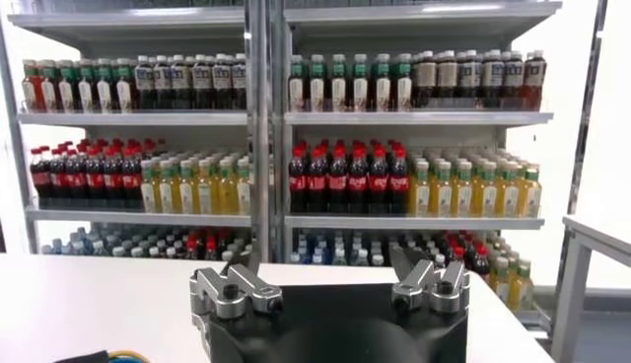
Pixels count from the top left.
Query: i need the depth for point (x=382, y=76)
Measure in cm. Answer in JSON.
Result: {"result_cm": 109}
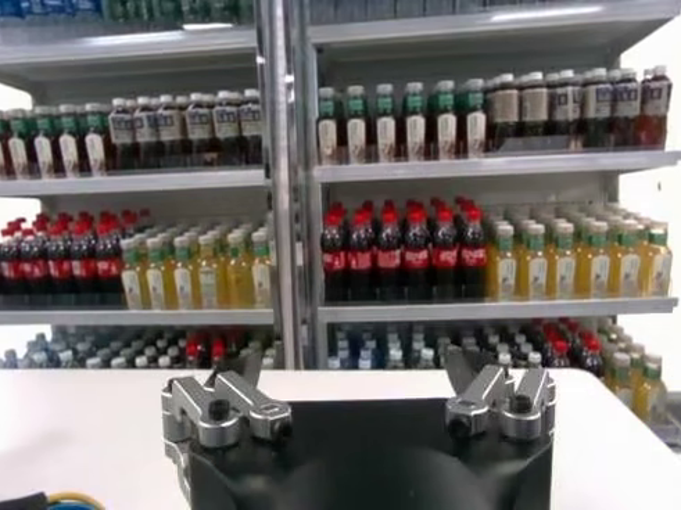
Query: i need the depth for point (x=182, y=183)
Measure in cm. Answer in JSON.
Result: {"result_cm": 116}
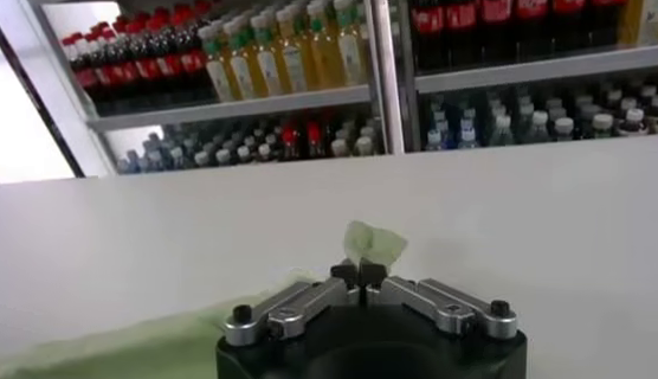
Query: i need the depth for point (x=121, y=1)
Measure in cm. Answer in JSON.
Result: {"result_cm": 134}
